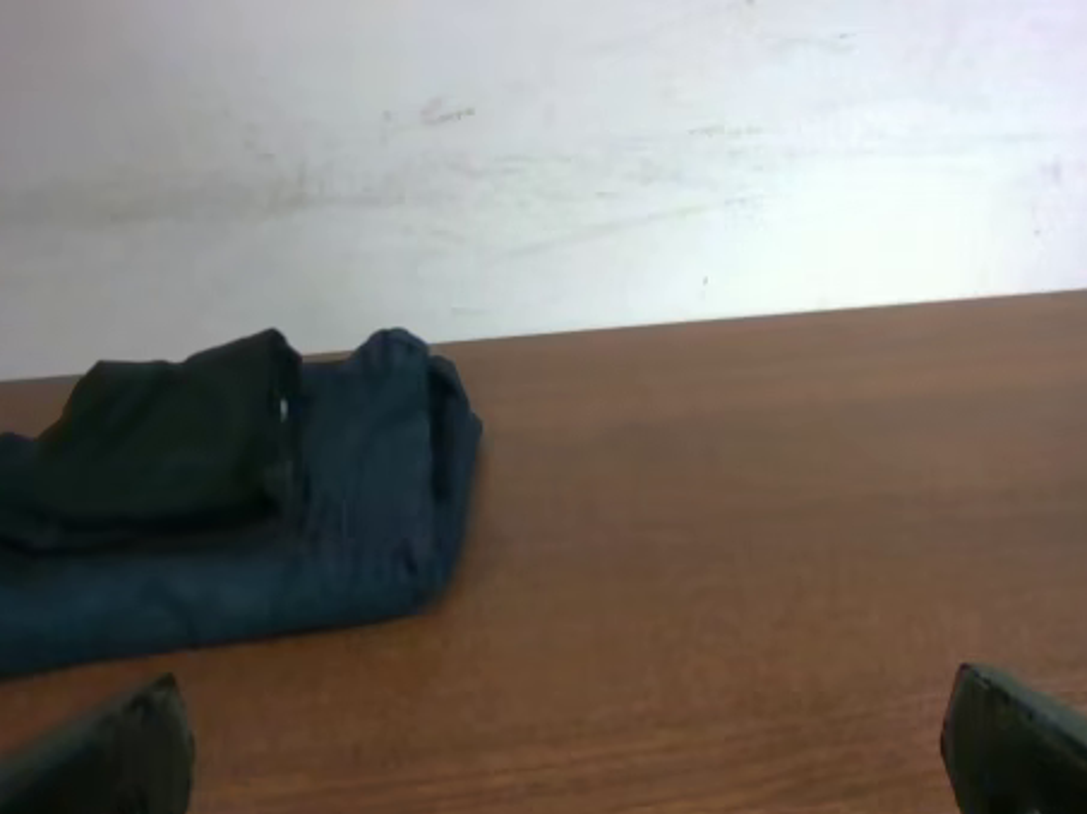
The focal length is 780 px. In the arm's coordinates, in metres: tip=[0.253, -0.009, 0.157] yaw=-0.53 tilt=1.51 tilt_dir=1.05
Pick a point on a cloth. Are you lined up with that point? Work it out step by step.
Cloth: pixel (164, 457)
Spot straight below the gripper: below the picture
Error right in the picture ≈ -0.202 m
Error up in the picture ≈ 0.247 m
Picture right, in the arm's axes = (cos(yaw), sin(yaw)) = (cos(-0.53), sin(-0.53)) = (0.863, -0.506)
Picture up, in the arm's axes = (-sin(yaw), cos(yaw)) = (0.506, 0.863)
Move = error right × picture right + error up × picture up = -0.202 × (0.863, -0.506) + 0.247 × (0.506, 0.863) = (-0.049, 0.315) m
Target = tip + move = (0.253, -0.009) + (-0.049, 0.315) = (0.204, 0.306) m
Distance to move = √((-0.049)² + 0.315²) = 0.319 m
Lined up (within 0.02 m)? 0.319 ≥ 0.02, so no
